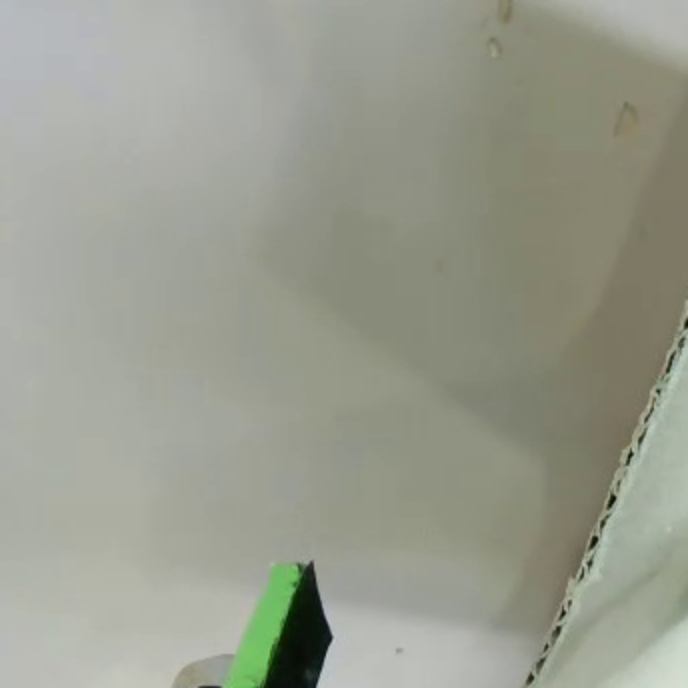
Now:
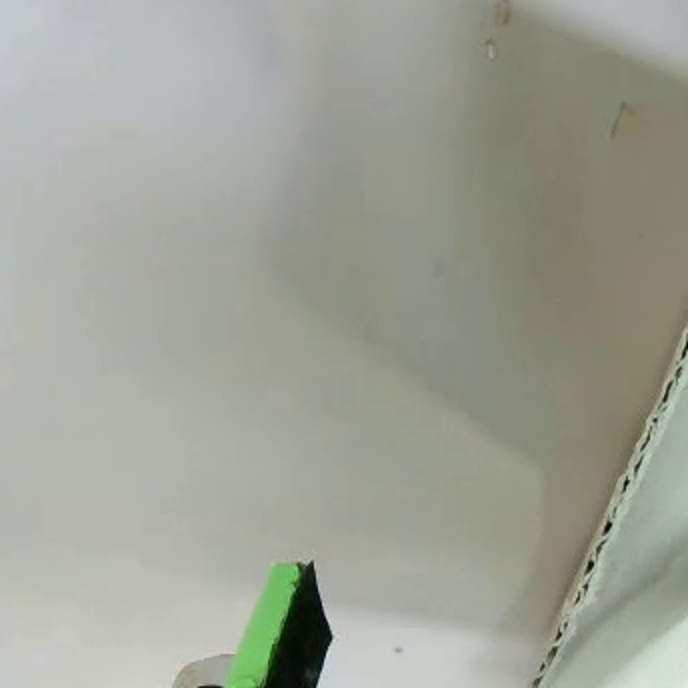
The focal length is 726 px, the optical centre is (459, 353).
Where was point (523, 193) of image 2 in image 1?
[525, 191]
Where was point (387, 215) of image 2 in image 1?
[388, 213]
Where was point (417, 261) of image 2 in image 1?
[418, 259]
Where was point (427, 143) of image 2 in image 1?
[428, 141]
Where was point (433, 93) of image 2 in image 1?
[434, 90]
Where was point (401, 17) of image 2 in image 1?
[402, 14]
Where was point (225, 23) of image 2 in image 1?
[225, 19]
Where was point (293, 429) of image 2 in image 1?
[293, 428]
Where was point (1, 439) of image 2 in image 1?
out of view
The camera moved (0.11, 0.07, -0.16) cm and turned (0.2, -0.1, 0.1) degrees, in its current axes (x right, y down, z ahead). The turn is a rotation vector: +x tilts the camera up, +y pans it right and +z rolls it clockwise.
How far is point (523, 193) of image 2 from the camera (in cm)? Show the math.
Same point in image 1: (525, 191)
Lens distortion: small
With the camera's turn undone = (525, 191) rotated by (-0.2, 0.1, -0.1) degrees = (526, 194)
Shift in x = 526 - 523 = 3 px, too small to triangulate
Depth by eye ≈ 25.1 cm
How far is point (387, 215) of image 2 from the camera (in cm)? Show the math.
Same point in image 1: (388, 213)
Lens distortion: small
With the camera's turn undone = (388, 213) rotated by (-0.2, 0.1, -0.1) degrees = (389, 216)
Shift in x = 389 - 387 = 2 px, too small to triangulate
Depth by eye ≈ 24.7 cm
